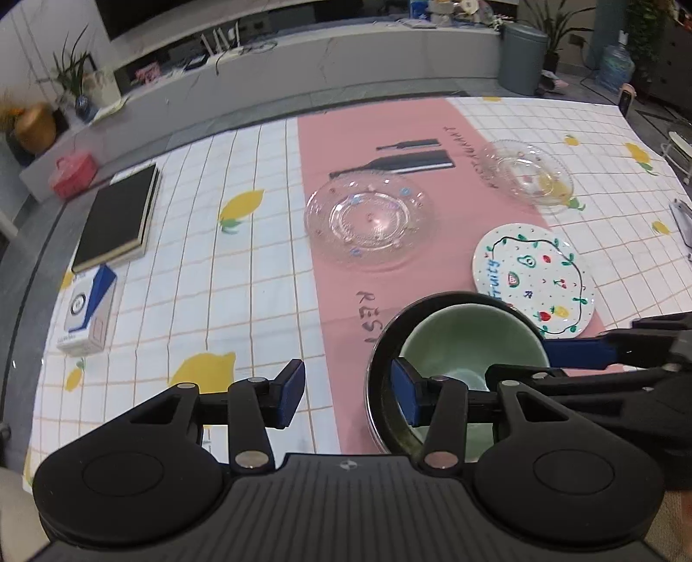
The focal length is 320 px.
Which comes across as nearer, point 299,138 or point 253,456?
point 253,456

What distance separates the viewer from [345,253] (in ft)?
1.116

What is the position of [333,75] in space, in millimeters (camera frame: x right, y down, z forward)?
(-69, -1072, 1356)

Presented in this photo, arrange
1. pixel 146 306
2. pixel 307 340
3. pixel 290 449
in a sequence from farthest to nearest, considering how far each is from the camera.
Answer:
1. pixel 146 306
2. pixel 307 340
3. pixel 290 449

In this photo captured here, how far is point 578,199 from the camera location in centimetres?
35.8

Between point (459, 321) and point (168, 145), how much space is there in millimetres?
1705

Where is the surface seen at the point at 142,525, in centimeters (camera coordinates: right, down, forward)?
(-3.5, 4.0, 3.5)

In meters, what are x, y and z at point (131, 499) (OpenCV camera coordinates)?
(-0.040, 0.039, 0.040)

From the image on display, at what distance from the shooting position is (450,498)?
4.8 cm

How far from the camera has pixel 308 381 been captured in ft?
0.893

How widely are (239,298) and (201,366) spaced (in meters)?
0.081

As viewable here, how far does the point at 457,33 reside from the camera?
1.193m

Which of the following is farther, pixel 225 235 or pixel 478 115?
pixel 478 115

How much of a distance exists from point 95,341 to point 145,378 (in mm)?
93

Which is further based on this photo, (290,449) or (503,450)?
(290,449)

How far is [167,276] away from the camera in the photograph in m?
0.353

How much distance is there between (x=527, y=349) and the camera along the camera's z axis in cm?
17.6

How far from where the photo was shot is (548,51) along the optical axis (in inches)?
48.36

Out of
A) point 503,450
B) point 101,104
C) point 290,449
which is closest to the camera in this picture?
point 503,450

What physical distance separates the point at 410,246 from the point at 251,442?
0.296m

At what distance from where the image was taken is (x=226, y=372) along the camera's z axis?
0.929ft

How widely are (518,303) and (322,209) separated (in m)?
0.242

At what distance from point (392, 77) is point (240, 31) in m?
0.845
